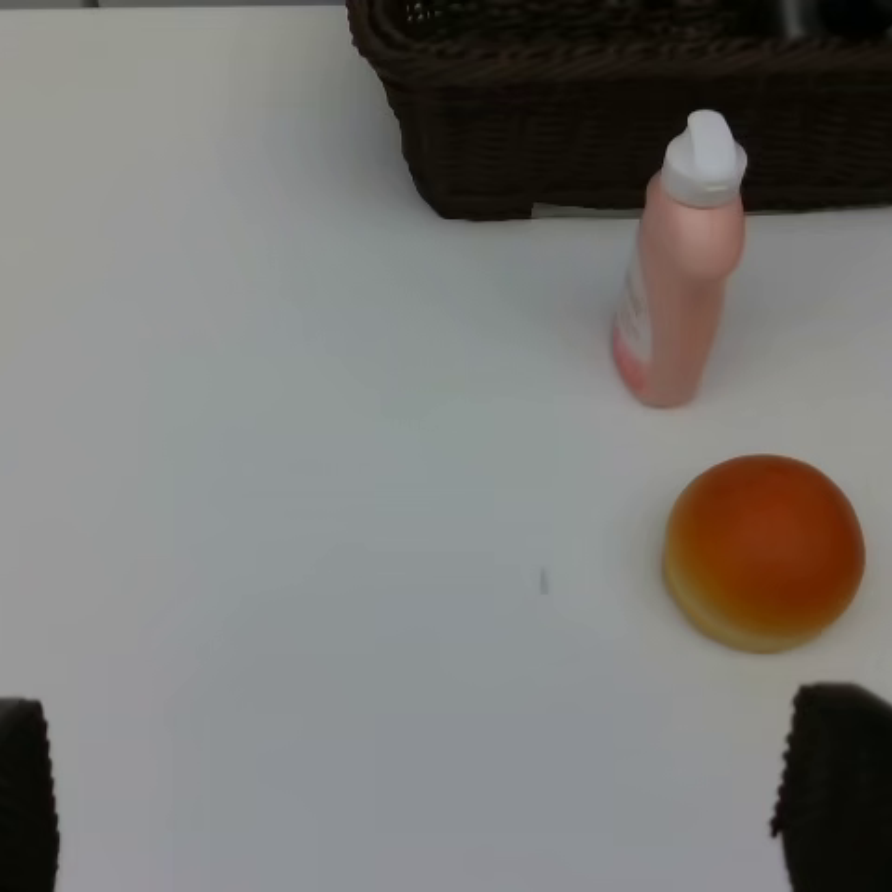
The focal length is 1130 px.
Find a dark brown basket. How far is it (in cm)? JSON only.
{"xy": [530, 103], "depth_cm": 46.0}
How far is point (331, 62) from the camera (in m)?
0.613
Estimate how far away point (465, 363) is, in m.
0.493
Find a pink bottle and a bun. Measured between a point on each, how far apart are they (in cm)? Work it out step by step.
Pink bottle: at (692, 223), depth ≈ 40.5 cm
Bun: at (766, 556), depth ≈ 38.2 cm
Difference across the image ≈ 11.8 cm
Depth difference = 40.5 - 38.2 = 2.3 cm
Distance = sqrt(difference across the image^2 + depth difference^2) = sqrt(11.8^2 + 2.3^2) = 12.0 cm
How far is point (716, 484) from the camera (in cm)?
40.3
